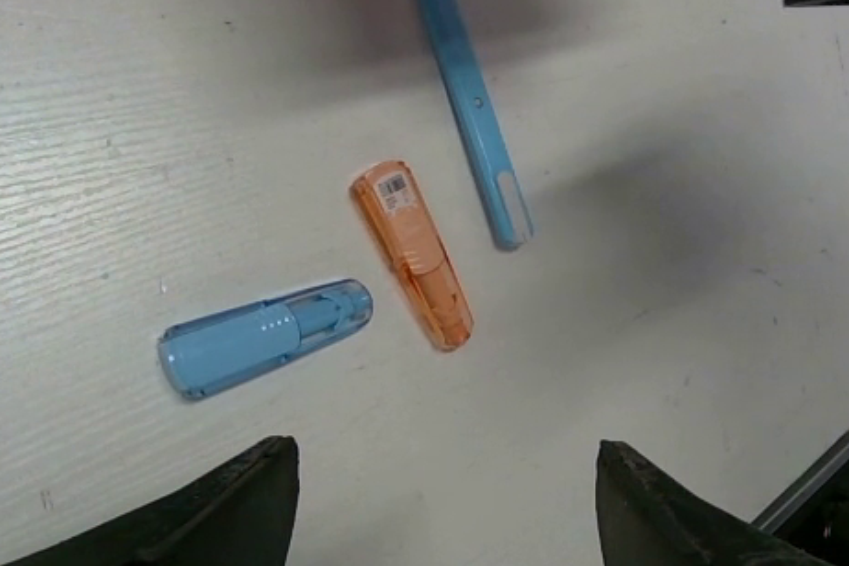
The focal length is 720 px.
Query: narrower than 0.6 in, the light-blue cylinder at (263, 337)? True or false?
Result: False.
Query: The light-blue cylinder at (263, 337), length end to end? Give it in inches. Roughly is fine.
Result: 3
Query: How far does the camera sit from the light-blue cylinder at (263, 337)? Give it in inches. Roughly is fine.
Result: 11
